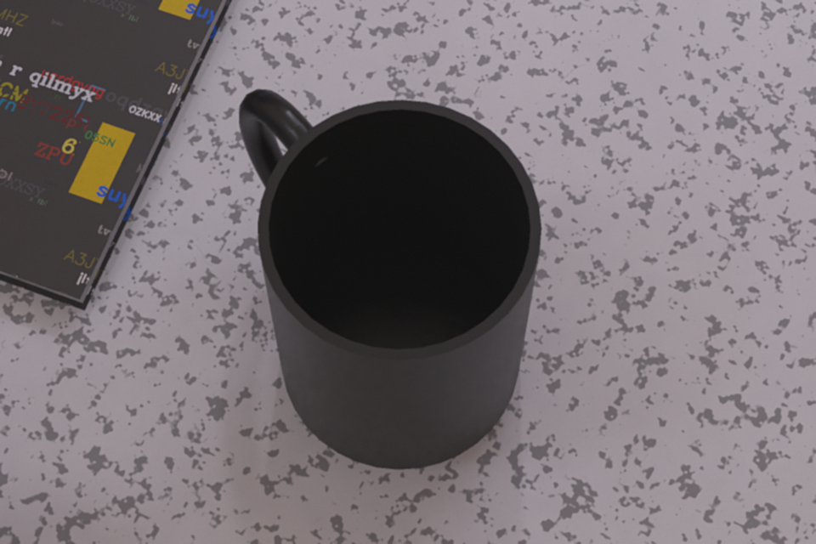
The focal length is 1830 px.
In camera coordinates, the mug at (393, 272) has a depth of 595 millimetres.
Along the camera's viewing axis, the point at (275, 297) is 489 millimetres out.
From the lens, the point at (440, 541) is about 565 millimetres away.
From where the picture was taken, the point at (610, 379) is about 585 millimetres away.
